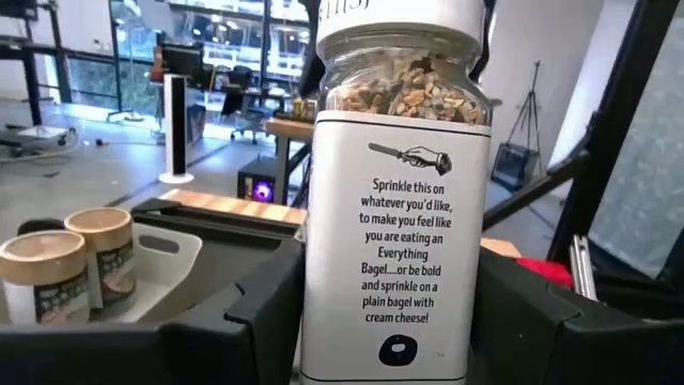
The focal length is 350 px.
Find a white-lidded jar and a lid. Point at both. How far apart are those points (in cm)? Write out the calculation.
White-lidded jar: pixel (402, 133), depth ≈ 7.8 cm
Lid: pixel (44, 255), depth ≈ 29.4 cm
Offset in the image plane ≈ 27.9 cm
Depth offset = 29.4 − 7.8 = 21.6 cm
Distance = √(offset in the image plane² + depth offset²) = √(27.9² + 21.6²) = 35.3 cm
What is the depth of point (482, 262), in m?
0.09
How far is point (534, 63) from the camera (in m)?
4.01
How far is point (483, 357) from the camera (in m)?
0.09
